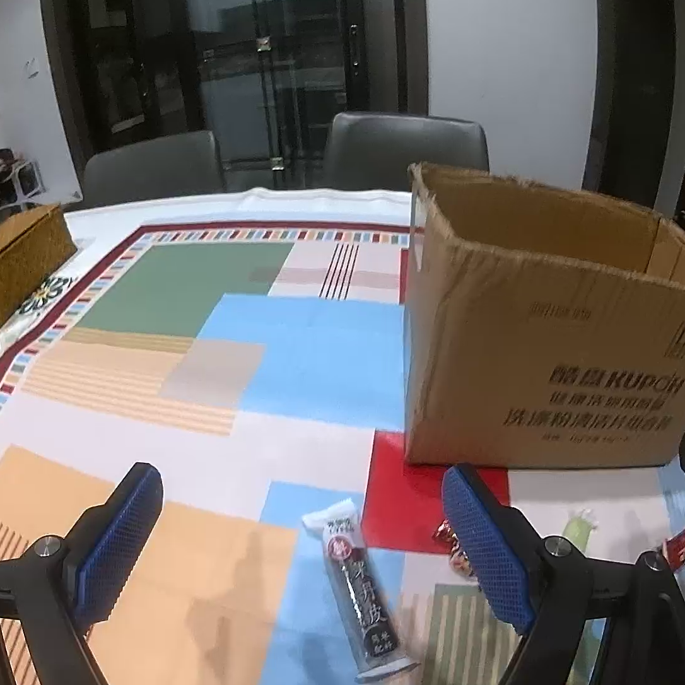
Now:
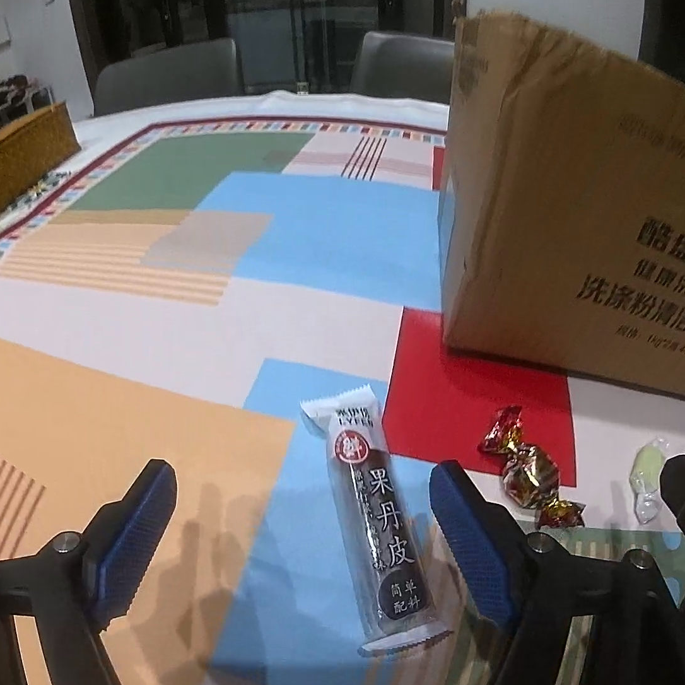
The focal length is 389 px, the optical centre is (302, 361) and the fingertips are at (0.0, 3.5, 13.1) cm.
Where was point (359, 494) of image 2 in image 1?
[346, 578]
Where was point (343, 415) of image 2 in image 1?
[332, 526]
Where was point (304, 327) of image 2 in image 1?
[298, 453]
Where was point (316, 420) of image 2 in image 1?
[313, 529]
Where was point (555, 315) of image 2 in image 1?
[490, 436]
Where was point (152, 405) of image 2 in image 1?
[188, 520]
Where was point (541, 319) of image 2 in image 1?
[478, 440]
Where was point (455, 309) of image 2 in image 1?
[412, 437]
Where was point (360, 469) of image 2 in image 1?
[346, 562]
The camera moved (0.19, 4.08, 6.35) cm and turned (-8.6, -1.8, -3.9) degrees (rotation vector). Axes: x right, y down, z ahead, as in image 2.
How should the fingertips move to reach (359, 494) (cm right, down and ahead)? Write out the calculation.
In image 1: (346, 578)
Lens distortion: too large to triangulate
Depth ≈ 13.1 cm
Right of the camera ≈ 2.0 cm
Down from the camera ≈ 4.7 cm
From the fingertips = (right, down, depth) − fingertips = (2.0, 4.7, 13.1) − (0.0, 3.5, 13.1) = (2.0, 1.2, 0.0) cm
Is that point where the fingertips would close? maybe
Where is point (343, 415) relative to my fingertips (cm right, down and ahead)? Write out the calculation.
In image 1: (332, 526)
Lens distortion: too large to triangulate
Depth ≈ 15.0 cm
Right of the camera = (x − centre x) × depth / focal length = (343 − 302) × 15.0 / 389 = 1.6 cm
Down from the camera = (y − centre y) × depth / focal length = (415 − 361) × 15.0 / 389 = 2.1 cm
From the fingertips = (right, down, depth) − fingertips = (1.6, 2.1, 15.0) − (0.0, 3.5, 13.1) = (1.6, -1.4, 1.9) cm
Is that point where the fingertips would close? no
